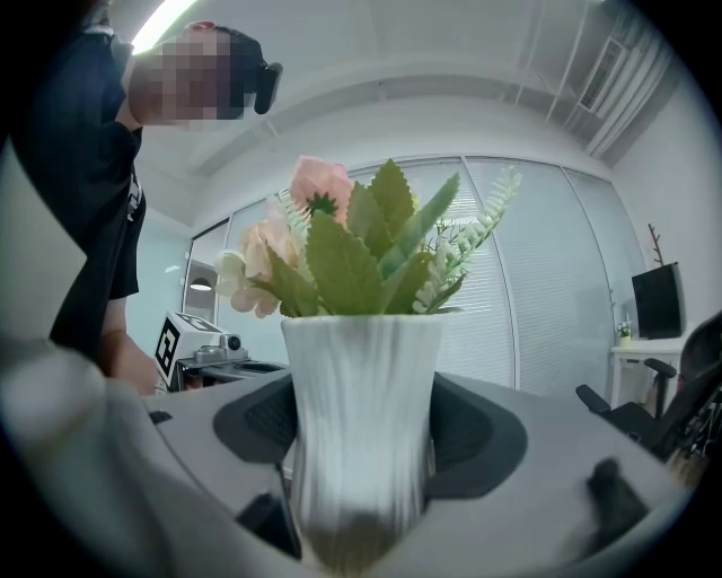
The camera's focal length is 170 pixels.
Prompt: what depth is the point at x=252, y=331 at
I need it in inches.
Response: 44.7 in.

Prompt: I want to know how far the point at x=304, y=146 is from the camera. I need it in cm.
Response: 143.9 cm.

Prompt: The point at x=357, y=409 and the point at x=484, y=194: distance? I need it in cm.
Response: 141.5 cm.

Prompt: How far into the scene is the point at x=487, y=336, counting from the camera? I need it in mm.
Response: 815 mm.

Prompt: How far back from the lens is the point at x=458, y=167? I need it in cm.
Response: 106.3 cm.

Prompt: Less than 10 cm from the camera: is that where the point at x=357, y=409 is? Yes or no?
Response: Yes.

